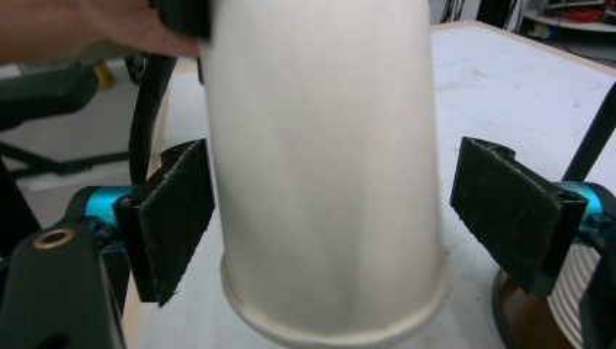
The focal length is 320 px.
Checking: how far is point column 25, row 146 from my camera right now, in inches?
Point column 25, row 146 lies at roughly 68.7 inches from the camera.
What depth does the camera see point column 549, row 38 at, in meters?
The depth of point column 549, row 38 is 2.013 meters.
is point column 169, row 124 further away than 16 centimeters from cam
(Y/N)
Y.
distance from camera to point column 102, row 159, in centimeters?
From the viewpoint of this photo, point column 102, row 159 is 154.6 centimeters away.
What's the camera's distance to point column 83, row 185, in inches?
Point column 83, row 185 sits 55.1 inches from the camera.
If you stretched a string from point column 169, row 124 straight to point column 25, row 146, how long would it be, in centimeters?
The real-world distance between point column 169, row 124 and point column 25, row 146 is approximately 200.0 centimeters.
